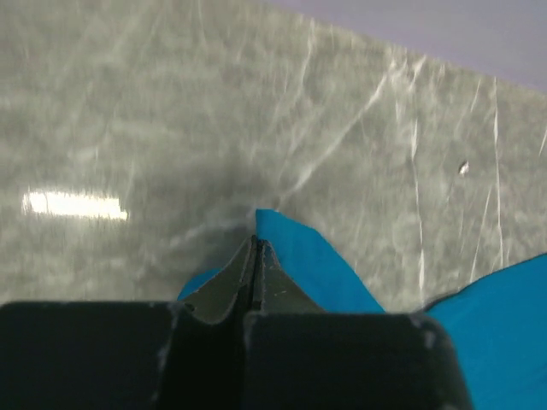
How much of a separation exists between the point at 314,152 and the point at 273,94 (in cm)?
5.1

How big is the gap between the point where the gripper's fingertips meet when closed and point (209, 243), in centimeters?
8.1

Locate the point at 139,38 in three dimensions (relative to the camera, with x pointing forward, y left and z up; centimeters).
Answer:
(20.5, 8.2, 10.5)

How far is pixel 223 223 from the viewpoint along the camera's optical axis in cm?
22.4

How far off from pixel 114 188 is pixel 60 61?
78mm

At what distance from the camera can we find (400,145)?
0.275m

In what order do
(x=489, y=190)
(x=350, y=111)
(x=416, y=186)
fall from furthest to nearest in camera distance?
1. (x=489, y=190)
2. (x=416, y=186)
3. (x=350, y=111)

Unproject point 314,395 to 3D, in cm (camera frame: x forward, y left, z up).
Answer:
(2.9, -0.4, -1.6)

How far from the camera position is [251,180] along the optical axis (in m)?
0.231

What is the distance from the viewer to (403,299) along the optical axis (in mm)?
278

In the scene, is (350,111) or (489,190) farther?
(489,190)

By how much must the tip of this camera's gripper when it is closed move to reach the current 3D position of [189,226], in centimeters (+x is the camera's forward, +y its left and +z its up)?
(6.7, 4.8, 0.5)

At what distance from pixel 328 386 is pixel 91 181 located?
0.669 ft

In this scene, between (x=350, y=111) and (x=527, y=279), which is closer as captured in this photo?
(x=350, y=111)

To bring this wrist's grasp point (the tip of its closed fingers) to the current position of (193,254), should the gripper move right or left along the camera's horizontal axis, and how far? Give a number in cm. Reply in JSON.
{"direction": "left", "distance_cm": 4.5}

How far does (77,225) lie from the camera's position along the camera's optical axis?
0.194 metres

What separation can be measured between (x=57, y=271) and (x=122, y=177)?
6.5cm

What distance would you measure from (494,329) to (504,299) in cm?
3.0

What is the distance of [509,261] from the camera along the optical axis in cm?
32.2

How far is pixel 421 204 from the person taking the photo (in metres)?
0.283

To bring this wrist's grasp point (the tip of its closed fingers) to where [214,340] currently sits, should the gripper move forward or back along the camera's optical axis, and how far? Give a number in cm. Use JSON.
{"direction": "back", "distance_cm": 10.4}

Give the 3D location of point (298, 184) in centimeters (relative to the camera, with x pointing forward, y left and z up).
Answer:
(24.3, -1.9, 1.6)

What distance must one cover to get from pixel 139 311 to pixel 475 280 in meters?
0.344

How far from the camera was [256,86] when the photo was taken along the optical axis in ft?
0.760

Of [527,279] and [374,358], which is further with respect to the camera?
[527,279]

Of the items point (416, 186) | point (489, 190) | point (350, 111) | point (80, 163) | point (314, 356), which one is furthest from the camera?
point (489, 190)

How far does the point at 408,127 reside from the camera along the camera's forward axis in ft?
0.912
